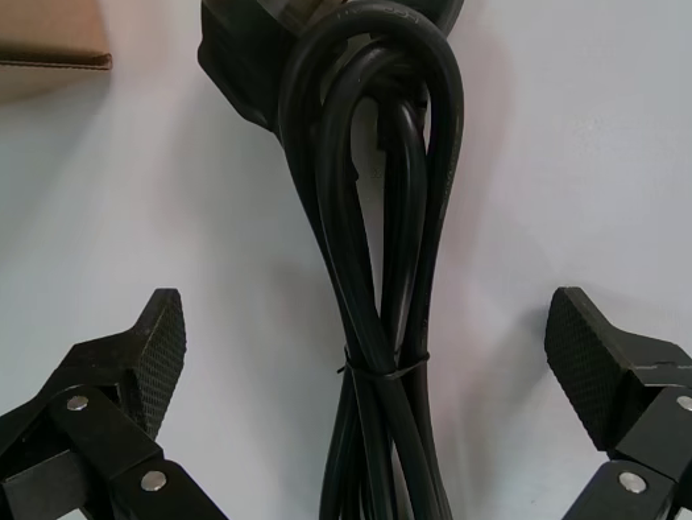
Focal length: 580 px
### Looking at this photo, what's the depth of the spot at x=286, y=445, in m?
Approx. 0.205 m

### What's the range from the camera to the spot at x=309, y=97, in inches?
Approx. 4.9 in

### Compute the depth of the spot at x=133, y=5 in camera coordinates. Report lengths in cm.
Approx. 18.1 cm

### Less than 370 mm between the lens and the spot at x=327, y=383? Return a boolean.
True

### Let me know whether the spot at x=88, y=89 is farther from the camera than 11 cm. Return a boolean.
True

